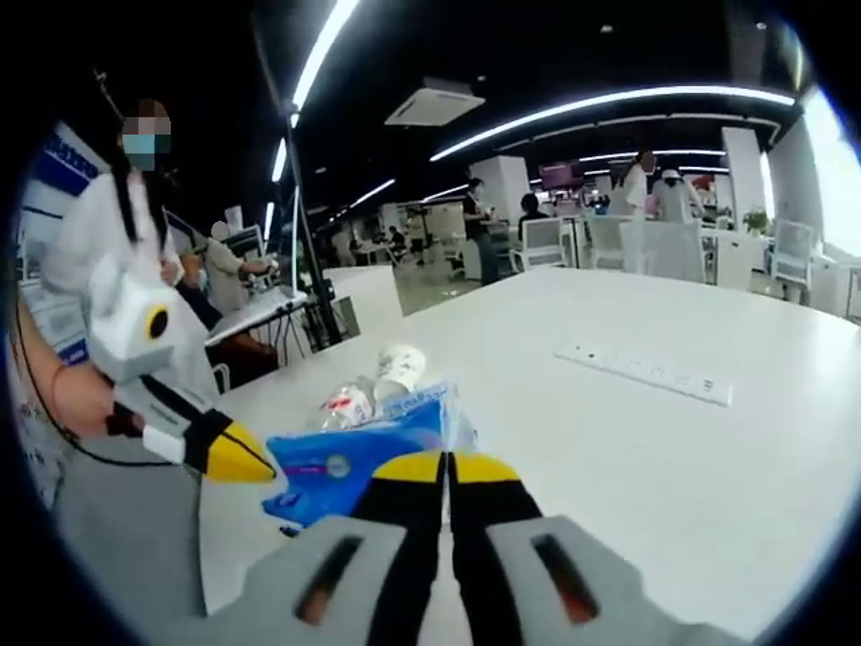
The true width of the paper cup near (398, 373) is 0.055m.
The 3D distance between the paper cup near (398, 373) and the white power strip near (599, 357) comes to 0.307m.
